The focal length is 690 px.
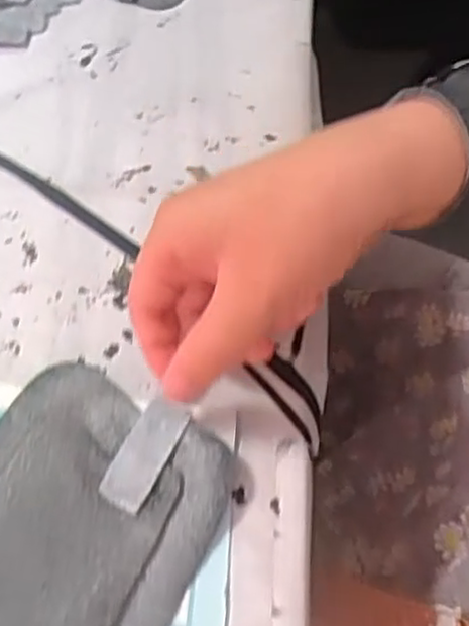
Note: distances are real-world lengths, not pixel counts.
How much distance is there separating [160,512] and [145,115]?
0.764 ft

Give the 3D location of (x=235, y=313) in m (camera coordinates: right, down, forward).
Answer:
(0.000, -0.001, 0.265)

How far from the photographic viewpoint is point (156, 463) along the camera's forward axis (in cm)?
28.5

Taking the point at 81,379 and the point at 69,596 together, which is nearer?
the point at 69,596

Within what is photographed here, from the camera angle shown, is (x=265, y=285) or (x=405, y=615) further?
(x=405, y=615)

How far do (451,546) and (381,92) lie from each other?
803mm

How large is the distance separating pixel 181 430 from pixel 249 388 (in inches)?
1.56

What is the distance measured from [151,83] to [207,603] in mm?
290

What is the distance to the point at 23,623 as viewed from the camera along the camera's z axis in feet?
0.84

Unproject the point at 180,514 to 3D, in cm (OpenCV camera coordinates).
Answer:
(-2.2, 7.7, 28.1)

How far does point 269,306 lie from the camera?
0.26 m

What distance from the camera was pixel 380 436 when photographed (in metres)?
0.51

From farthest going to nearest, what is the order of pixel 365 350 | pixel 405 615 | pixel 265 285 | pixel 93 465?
pixel 365 350, pixel 405 615, pixel 93 465, pixel 265 285

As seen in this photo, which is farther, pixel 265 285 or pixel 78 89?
pixel 78 89

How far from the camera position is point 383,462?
1.599 ft

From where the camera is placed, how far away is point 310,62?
1.453ft

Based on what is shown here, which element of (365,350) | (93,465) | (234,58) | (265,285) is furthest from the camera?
(365,350)

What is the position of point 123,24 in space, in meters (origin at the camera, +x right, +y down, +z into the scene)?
(-0.076, -0.198, 0.453)

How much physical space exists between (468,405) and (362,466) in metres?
0.09

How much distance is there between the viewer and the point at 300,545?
0.28m

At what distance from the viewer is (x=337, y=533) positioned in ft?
1.54

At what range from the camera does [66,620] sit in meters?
0.26

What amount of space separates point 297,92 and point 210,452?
238 millimetres
